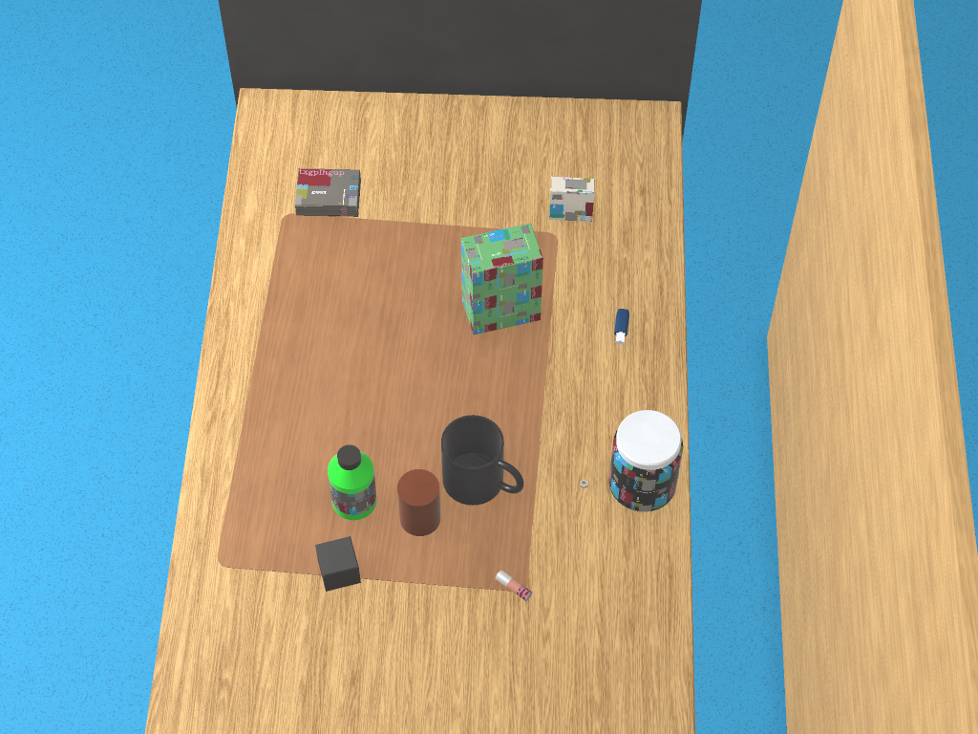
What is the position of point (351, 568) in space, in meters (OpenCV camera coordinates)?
(-0.173, 0.254, 2.353)

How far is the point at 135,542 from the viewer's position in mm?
3165

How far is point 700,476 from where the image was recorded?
127.43 inches

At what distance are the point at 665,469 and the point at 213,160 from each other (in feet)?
5.118

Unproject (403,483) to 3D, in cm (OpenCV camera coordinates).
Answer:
(-10.9, 14.8, 237.9)

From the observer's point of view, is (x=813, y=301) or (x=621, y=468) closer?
(x=621, y=468)

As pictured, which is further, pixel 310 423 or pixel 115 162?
pixel 115 162

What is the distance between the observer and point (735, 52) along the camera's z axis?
12.379ft

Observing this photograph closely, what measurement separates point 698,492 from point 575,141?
29.04 inches

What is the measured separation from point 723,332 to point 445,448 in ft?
3.594

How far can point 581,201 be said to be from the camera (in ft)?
8.762

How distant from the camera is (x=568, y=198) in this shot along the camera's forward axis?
104.99 inches

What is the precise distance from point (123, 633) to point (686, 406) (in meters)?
1.093

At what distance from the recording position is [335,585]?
2.377m

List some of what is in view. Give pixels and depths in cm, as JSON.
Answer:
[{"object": "plug", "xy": [621, 325], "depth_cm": 259.7}, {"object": "jar", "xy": [646, 461], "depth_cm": 235.0}]

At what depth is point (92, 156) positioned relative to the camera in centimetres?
362.4

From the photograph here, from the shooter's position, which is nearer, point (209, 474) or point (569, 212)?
point (209, 474)

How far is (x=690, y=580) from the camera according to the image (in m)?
2.396
